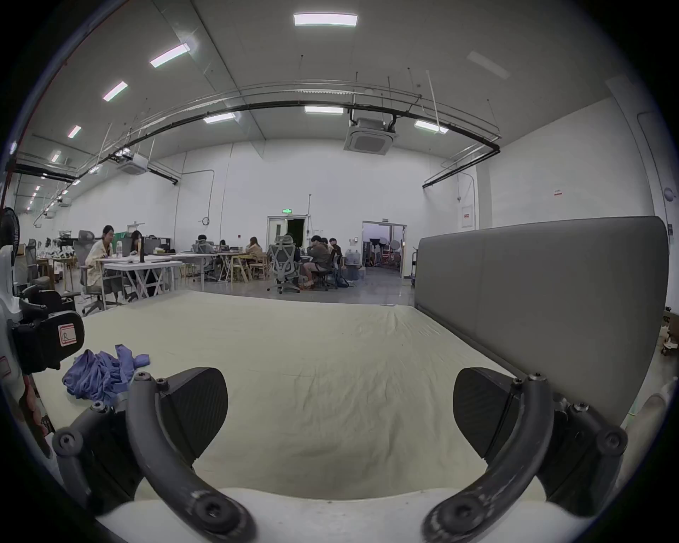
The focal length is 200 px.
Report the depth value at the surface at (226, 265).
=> The camera depth at the surface at (226, 265) is 474 centimeters.
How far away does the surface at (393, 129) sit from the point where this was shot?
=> The picture puts the surface at (393, 129) at a depth of 340 centimeters.
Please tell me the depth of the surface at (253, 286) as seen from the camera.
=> From the look of it, the surface at (253, 286) is 444 centimeters from the camera.
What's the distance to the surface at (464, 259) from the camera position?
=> The z-distance from the camera to the surface at (464, 259) is 85 centimeters.
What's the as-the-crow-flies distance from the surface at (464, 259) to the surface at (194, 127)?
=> The surface at (464, 259) and the surface at (194, 127) sit about 874 centimeters from each other.
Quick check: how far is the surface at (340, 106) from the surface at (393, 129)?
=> The surface at (393, 129) lies at a distance from the surface at (340, 106) of about 117 centimeters.
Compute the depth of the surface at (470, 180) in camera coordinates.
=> The camera depth at the surface at (470, 180) is 635 centimeters.
